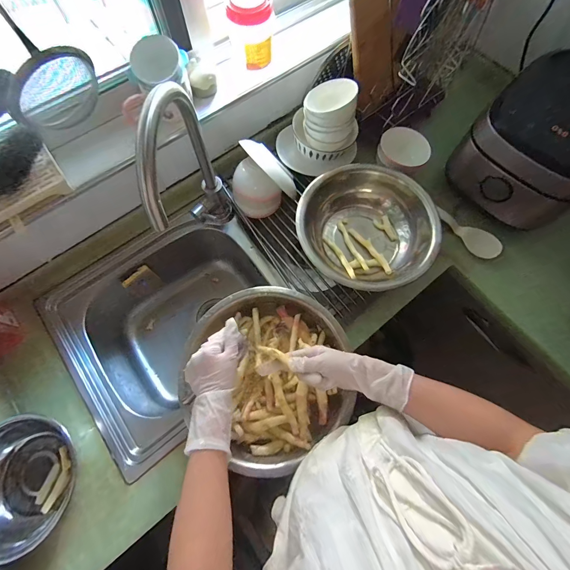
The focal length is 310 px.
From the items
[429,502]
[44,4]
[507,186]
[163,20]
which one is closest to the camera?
[429,502]

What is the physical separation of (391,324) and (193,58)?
79.8 cm

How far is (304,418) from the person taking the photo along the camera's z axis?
1.799 feet

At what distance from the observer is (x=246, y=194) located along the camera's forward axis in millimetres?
681

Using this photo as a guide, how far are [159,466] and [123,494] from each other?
0.273 ft

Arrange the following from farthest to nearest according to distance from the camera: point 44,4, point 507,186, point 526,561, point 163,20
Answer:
point 44,4, point 507,186, point 163,20, point 526,561

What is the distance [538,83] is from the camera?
733 millimetres

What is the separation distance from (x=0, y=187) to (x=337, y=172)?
0.621 m

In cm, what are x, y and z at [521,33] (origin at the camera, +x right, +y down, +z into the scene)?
(58.2, -62.2, 74.0)

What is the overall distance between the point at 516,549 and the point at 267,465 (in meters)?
0.367

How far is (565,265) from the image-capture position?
2.092 feet

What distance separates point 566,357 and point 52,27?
4.994 ft

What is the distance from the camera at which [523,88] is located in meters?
0.774

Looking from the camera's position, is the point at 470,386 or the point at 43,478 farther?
the point at 470,386

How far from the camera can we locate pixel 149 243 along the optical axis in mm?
734

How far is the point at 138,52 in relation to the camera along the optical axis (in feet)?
1.649

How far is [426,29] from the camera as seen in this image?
51.4cm

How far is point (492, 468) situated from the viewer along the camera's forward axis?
0.970 feet

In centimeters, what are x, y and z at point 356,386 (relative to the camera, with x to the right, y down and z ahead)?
(10.5, 14.7, 46.9)

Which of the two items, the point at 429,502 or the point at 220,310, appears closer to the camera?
the point at 429,502

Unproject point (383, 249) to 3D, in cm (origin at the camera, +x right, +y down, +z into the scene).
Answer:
(22.7, -8.3, 71.5)

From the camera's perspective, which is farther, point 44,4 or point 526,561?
point 44,4

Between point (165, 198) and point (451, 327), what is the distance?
2.486 ft
